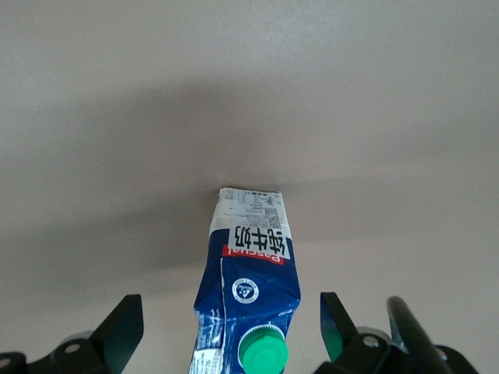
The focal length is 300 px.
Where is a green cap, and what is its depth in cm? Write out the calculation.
Position in the image: (262, 348)
Opposite edges: (238, 350), (287, 350)
Apparent size = 287 − 238 = 49 px
Real size ≈ 3.0 cm
Distance from the camera = focal length × real size / apparent size = 300 × 3.0 / 49 = 18.4 cm
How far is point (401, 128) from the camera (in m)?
0.343
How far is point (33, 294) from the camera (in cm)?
41.3
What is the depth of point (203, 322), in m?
0.180
